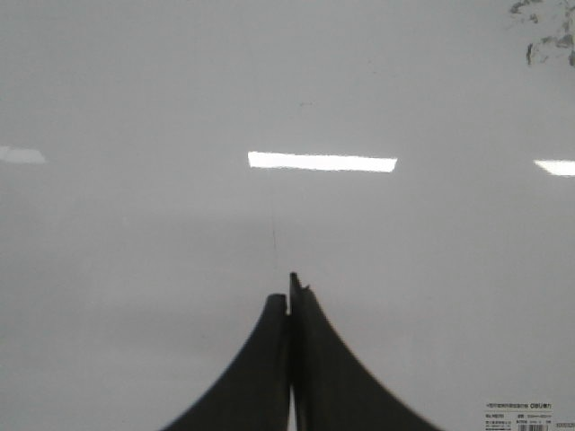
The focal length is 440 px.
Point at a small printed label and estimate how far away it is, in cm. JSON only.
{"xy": [529, 417], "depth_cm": 32.5}
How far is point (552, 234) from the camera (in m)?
0.311
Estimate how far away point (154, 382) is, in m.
0.313
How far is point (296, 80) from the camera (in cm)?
30.9
